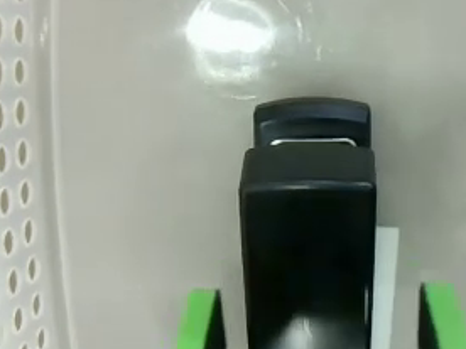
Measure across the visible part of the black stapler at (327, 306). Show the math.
Actual size: about 2.7 cm
Edge pixels: (245, 306), (372, 306)
Size in the image = 372 - 245 = 127 px
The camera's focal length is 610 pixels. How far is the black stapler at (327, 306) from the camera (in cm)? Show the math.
Depth = focal length * actual size / size in the image = 610 * 2.7 / 127 = 13.0 cm
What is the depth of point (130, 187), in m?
0.181
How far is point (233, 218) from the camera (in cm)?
18.2
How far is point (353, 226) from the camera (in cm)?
12.0
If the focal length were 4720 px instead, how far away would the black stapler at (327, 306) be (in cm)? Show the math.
Depth = focal length * actual size / size in the image = 4720 * 2.7 / 127 = 100.3 cm
